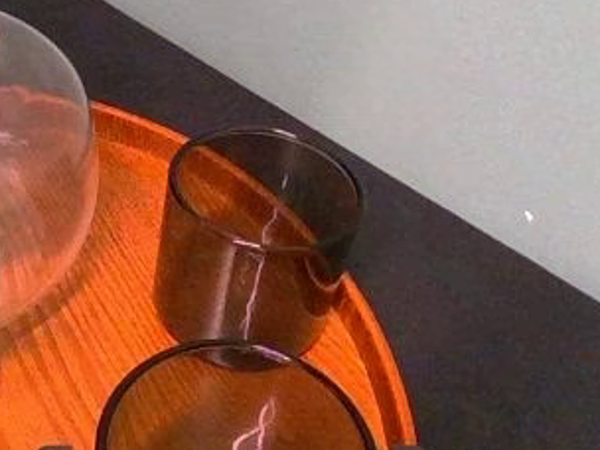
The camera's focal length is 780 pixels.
(1) Checking: how far is point 255,52 from my camera right now? Roughly is fine. Write numbers in words.
Solution: Forty-three centimetres
(2) Tell me whether point 571,93 is closer to the camera than point 85,295. True or false?
Solution: False
(3) the camera and point 174,291 less than 20 centimetres apart? True or false?
Solution: False
(4) What's the distance from my viewpoint to point 555,52? Roughly is fine. Write numbers in words.
Solution: Thirty-three centimetres
(5) Please report the distance between the lens and point 105,253. Roughly is fine. Write numbers in words.
Solution: Thirty centimetres
